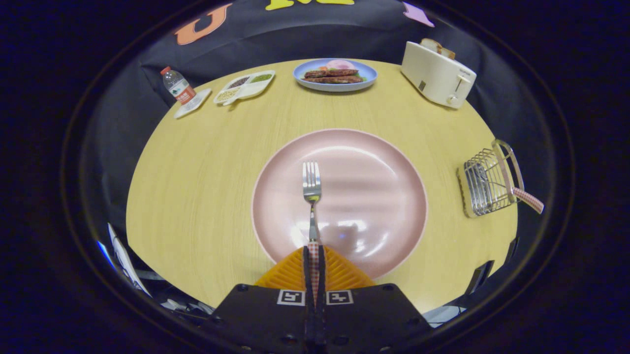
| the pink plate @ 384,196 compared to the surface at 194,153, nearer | the pink plate @ 384,196 |
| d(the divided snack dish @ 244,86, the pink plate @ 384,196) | 42.9 cm |
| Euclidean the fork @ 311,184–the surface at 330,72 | 29.3 cm |
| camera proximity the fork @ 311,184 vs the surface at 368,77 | the fork @ 311,184 |
